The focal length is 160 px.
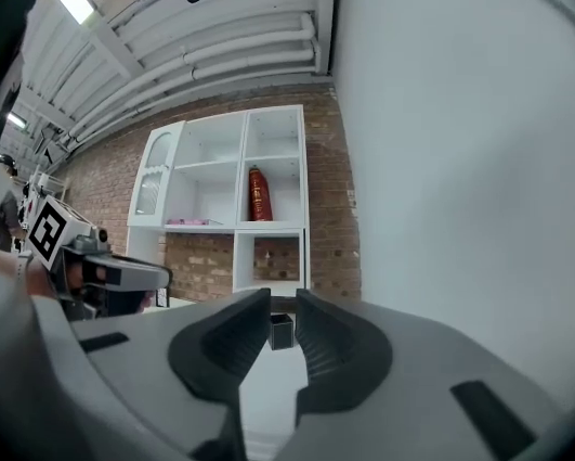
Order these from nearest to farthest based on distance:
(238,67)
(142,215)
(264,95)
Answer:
(142,215)
(238,67)
(264,95)

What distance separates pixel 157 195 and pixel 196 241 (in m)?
0.387

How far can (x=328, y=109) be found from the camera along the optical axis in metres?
1.032

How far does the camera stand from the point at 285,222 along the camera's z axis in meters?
0.653

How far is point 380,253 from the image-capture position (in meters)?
0.671

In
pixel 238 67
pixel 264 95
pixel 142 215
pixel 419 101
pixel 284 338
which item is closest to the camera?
pixel 419 101

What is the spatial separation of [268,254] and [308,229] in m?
0.389

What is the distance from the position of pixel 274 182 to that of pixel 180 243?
29.87 inches

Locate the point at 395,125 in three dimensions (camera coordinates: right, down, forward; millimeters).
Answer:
(389, -362, 450)

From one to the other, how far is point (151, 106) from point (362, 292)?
2.404m

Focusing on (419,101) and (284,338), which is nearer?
(419,101)

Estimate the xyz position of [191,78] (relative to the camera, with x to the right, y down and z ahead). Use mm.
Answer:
(-792, -1223, 885)

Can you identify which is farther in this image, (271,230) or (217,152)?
(217,152)

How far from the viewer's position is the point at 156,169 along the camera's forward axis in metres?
0.721

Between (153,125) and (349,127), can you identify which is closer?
(349,127)

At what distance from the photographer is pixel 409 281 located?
459mm

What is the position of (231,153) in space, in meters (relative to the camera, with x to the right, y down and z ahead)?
(-0.374, -0.505, 0.975)

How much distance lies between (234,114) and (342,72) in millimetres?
826

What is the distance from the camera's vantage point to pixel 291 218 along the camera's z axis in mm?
901

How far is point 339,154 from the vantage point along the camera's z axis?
0.985m

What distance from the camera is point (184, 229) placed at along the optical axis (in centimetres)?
71.2

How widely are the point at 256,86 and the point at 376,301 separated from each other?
1800 millimetres

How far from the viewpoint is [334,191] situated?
3.156ft
